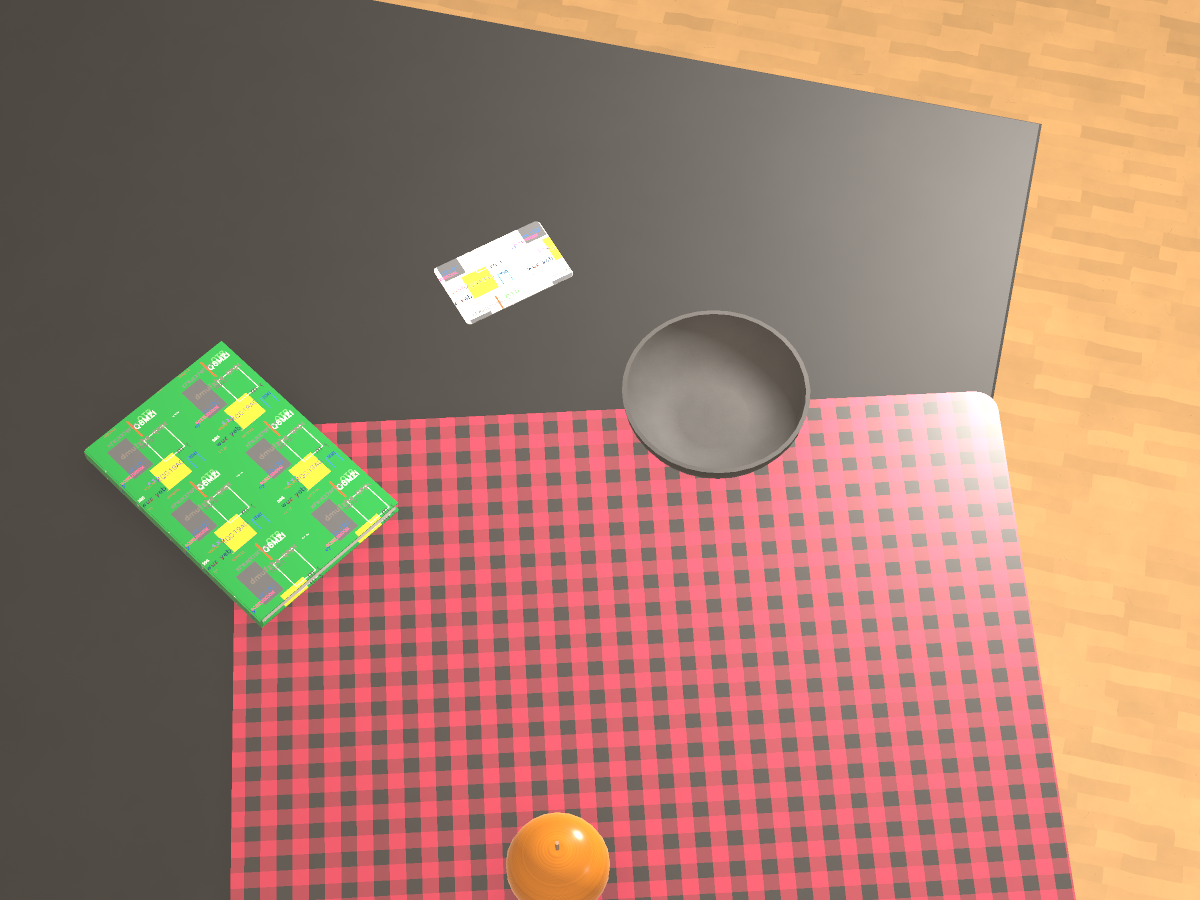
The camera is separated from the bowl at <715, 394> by 1.7 m.
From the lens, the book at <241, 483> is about 1.7 m away.
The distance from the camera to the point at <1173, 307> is 2.7 m.
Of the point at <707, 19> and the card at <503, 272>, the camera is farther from the point at <707, 19>.
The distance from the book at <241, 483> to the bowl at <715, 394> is 0.3 m.
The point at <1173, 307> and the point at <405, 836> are 1.5 m apart.
